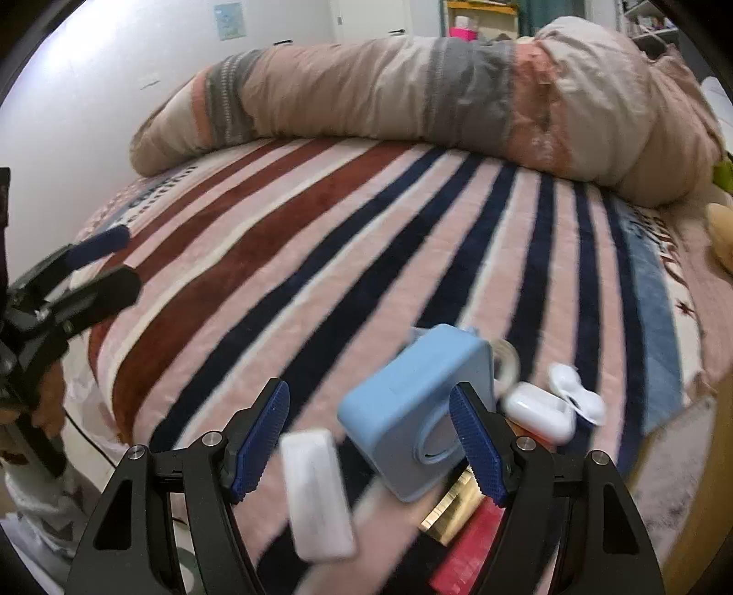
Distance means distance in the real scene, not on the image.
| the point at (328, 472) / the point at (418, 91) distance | 53.1cm. |
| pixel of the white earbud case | (538, 412) |
